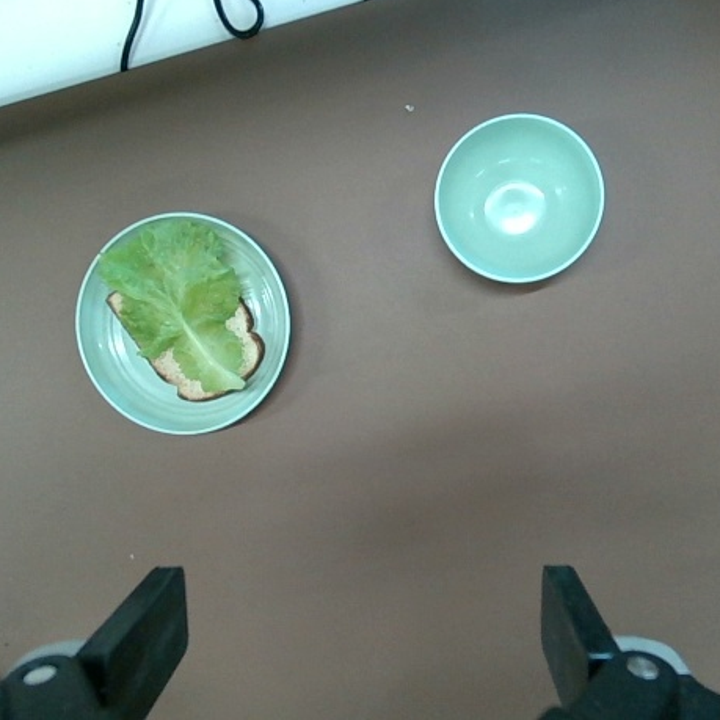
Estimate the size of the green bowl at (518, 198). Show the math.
Real size ≈ 13.4 cm
Edges: (459, 258), (579, 139)
Size in the image = √((579 - 459)² + (258 - 139)²) = 169 px
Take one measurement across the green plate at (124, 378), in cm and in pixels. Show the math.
Real size ≈ 19.7 cm
Edges: (76, 323), (289, 323)
Size in the image = 289 - 76 = 213 px
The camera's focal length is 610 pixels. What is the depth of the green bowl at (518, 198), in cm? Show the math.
Depth = focal length · real size / size in the image = 610 · 13.4 / 169 = 48.4 cm
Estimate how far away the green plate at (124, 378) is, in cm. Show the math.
Depth = focal length · real size / size in the image = 610 · 19.7 / 213 = 56.4 cm
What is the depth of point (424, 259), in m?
0.55
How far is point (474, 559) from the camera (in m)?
0.56
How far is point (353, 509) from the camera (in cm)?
56.3
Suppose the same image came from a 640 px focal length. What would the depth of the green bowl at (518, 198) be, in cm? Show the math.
Depth = focal length · real size / size in the image = 640 · 13.4 / 169 = 50.7 cm
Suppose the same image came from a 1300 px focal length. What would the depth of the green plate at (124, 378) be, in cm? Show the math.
Depth = focal length · real size / size in the image = 1300 · 19.7 / 213 = 120.2 cm
